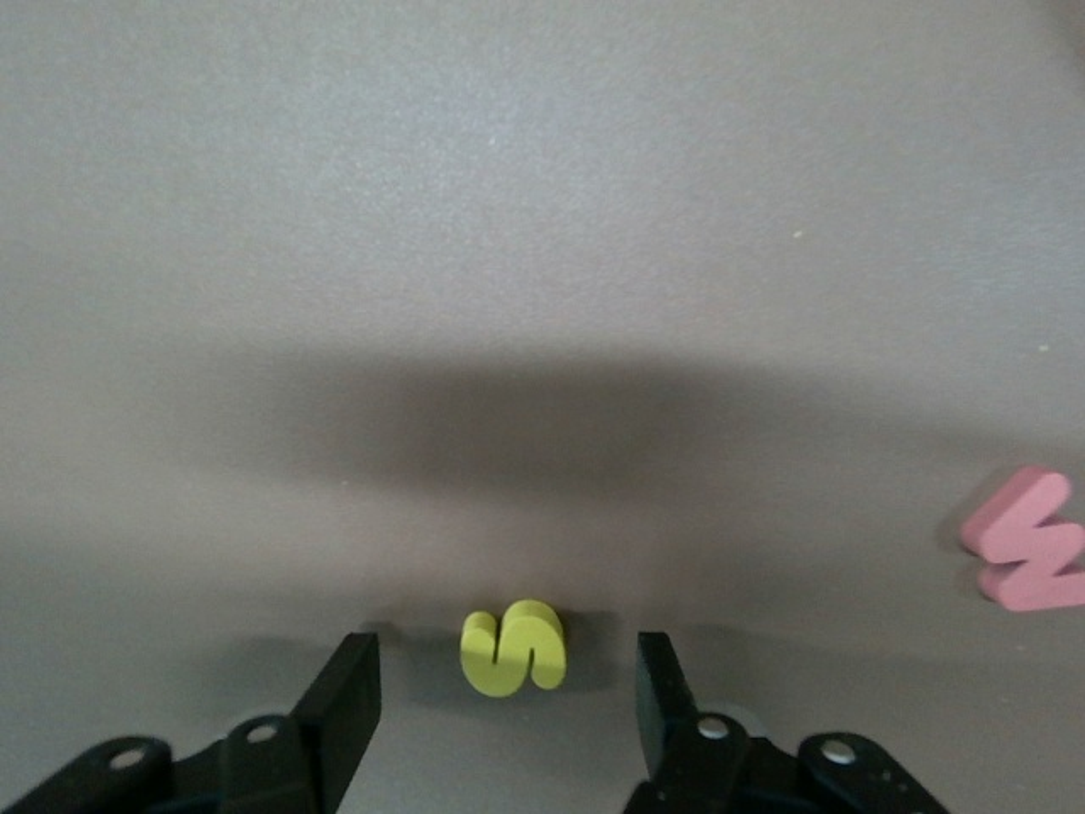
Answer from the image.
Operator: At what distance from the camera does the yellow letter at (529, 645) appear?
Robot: The camera is 0.15 m from the yellow letter at (529, 645).
